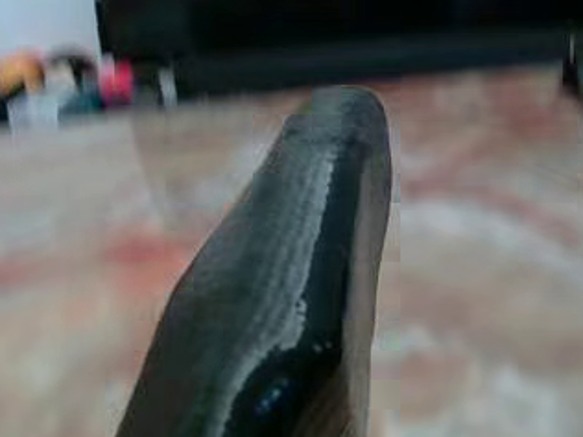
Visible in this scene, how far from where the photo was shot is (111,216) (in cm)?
61.8

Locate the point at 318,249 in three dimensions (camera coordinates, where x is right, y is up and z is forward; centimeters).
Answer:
(0.2, -0.3, 6.3)

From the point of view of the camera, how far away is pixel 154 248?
54.1 centimetres

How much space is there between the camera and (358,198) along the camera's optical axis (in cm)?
7.0

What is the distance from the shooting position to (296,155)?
0.074 meters

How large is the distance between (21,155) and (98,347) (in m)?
0.537

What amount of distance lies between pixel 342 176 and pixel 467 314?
33.7 centimetres

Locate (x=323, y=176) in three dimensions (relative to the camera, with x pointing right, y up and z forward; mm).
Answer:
(3, 4, 70)

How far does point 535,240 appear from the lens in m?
0.465

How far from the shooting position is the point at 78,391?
378mm

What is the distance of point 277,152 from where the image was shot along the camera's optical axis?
0.254 feet

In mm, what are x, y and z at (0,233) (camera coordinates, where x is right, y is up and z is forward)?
(-221, -9, 602)

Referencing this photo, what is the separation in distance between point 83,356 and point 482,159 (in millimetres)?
381

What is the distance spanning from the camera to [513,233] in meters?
0.477

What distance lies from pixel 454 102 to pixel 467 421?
607mm

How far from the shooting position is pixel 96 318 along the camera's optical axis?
1.481ft
